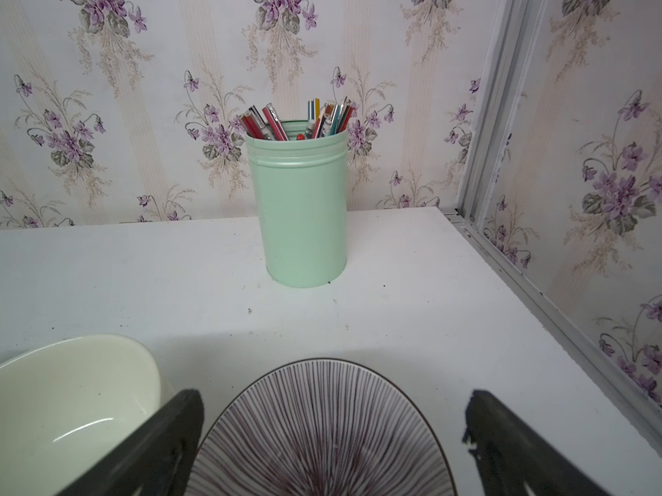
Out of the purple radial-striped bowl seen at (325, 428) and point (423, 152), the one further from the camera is point (423, 152).
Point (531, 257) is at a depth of 412 mm.
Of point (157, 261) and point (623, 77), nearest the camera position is point (623, 77).
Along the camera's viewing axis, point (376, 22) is 389 mm out.
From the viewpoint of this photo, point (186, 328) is 281 mm away.
